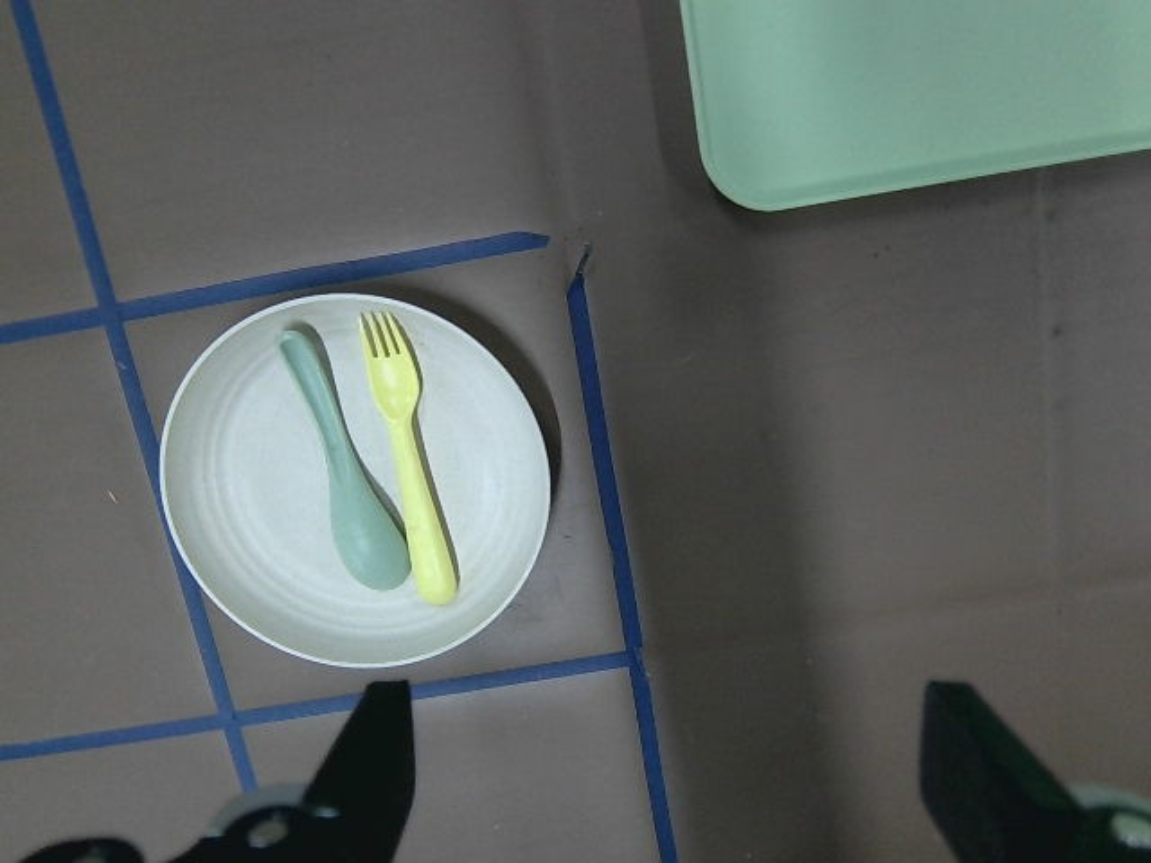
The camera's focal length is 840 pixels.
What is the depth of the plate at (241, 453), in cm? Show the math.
Actual span ≈ 20.2 cm
Opposite edges: (215, 341), (491, 617)
Apparent span = √((491 − 215)² + (617 − 341)²) = 390 px
Depth = focal length × actual span / apparent span = 840 × 20.2 / 390 = 43.5 cm
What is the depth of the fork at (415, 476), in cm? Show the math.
Actual span ≈ 16.1 cm
Opposite edges: (379, 313), (444, 602)
Apparent span = √((444 − 379)² + (602 − 313)²) = 296 px
Depth = focal length × actual span / apparent span = 840 × 16.1 / 296 = 45.7 cm
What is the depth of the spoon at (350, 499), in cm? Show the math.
Actual span ≈ 14.7 cm
Opposite edges: (279, 343), (390, 588)
Apparent span = √((390 − 279)² + (588 − 343)²) = 269 px
Depth = focal length × actual span / apparent span = 840 × 14.7 / 269 = 45.9 cm
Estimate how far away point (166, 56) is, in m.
0.410
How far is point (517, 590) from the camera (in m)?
0.449
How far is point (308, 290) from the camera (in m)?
0.440
